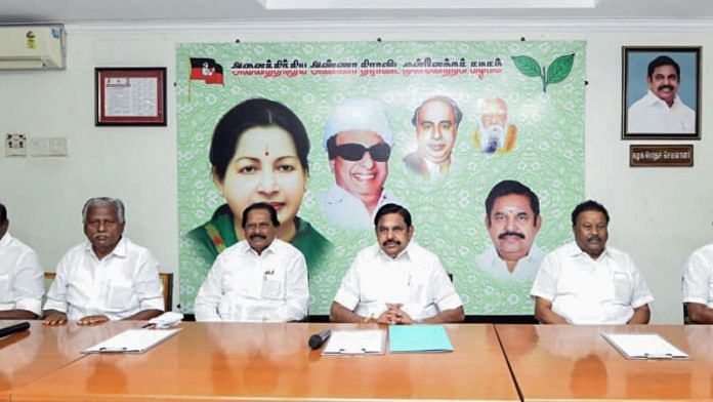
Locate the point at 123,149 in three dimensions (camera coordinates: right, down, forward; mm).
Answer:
(-1637, -363, 3975)

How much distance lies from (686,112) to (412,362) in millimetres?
3008

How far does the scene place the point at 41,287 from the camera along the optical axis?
321 cm

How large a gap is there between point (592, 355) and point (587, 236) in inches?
47.8

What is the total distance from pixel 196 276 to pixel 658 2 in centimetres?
346

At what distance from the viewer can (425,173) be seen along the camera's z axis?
3855mm

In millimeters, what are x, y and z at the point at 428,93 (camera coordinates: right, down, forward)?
(491, -728, 3848)

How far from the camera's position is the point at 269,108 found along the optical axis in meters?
3.89

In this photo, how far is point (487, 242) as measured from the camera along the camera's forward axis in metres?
3.86

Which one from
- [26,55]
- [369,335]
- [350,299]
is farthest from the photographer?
[26,55]

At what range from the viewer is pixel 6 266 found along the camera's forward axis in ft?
10.3

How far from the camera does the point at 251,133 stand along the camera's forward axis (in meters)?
3.90

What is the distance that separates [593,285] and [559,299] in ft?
0.62

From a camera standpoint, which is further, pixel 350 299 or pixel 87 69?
pixel 87 69

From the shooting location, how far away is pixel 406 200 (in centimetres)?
387

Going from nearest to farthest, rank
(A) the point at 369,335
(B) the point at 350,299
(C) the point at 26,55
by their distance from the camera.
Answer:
(A) the point at 369,335, (B) the point at 350,299, (C) the point at 26,55

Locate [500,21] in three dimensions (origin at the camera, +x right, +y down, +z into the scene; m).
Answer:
(0.96, -1.20, 3.76)

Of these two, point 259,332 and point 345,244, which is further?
point 345,244

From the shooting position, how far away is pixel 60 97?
398cm

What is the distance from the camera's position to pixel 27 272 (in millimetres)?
3160

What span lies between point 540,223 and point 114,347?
2808mm

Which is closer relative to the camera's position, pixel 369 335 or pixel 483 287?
pixel 369 335

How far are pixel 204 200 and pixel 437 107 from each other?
5.69ft
